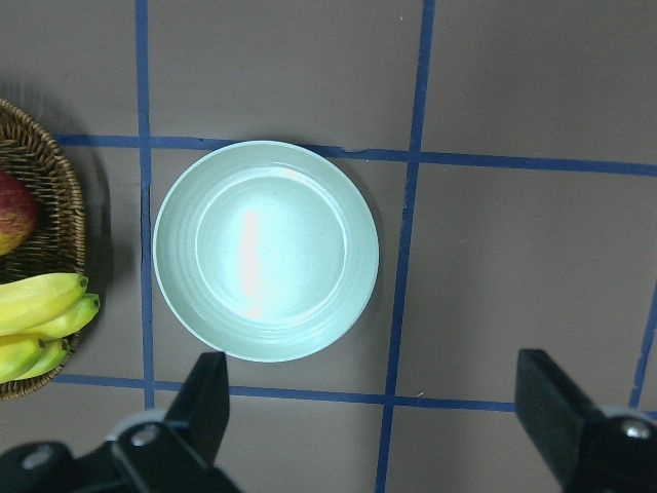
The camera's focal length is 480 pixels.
From the camera, how far is pixel (68, 229) in meters?
=> 0.425 m
What's the straight distance from pixel (642, 277) over to pixel (186, 417) in meters?
=> 0.459 m
Please tell me the depth of pixel (561, 312) as seen from the camera. (in meters)
=> 0.450 m
Let me know the depth of pixel (642, 277). (in meters)
=> 0.441 m
